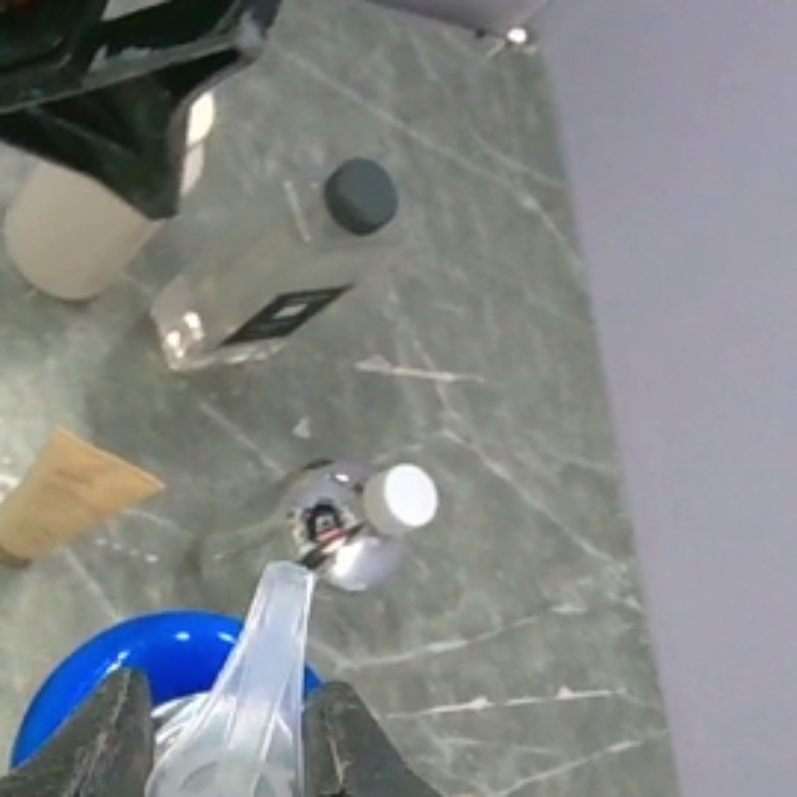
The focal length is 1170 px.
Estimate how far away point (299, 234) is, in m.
0.55
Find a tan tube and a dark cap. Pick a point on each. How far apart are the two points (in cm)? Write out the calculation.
Tan tube: at (78, 485), depth ≈ 51.6 cm
Dark cap: at (361, 193), depth ≈ 54.7 cm
Offset across the image ≈ 18.9 cm
Depth offset = 54.7 - 51.6 = 3.1 cm
Distance = √(offset across the image² + depth offset²) = √(18.9² + 3.1²) = 19.2 cm
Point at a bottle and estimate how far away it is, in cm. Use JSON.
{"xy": [314, 237], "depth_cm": 55.6}
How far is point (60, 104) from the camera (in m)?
0.32
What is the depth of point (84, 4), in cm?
29.9
